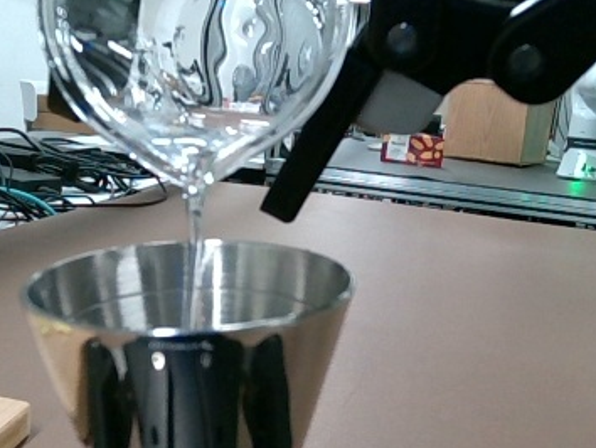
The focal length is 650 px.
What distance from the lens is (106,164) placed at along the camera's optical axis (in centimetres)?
120.0

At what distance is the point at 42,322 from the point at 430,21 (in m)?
0.128

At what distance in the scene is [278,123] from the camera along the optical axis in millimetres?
133

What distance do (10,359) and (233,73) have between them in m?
0.341

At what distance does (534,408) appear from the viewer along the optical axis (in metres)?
0.421

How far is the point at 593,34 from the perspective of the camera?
0.159 m

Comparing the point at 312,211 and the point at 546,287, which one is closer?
the point at 546,287

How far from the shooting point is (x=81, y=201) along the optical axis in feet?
3.225

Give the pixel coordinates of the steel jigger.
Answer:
(191, 344)

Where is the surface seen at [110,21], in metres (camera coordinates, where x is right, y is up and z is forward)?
(-0.037, 0.039, 0.126)

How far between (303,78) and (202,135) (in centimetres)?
2.3

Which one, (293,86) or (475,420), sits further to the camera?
(475,420)

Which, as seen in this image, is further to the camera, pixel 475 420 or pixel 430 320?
pixel 430 320

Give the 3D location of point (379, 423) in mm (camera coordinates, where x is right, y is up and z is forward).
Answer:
(47, -116, 377)

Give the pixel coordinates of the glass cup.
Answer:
[197,9]

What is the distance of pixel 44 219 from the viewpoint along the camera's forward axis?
833 mm

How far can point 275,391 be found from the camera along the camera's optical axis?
0.082 m

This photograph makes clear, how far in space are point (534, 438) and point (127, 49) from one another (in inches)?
13.46

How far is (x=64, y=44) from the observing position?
12.7cm
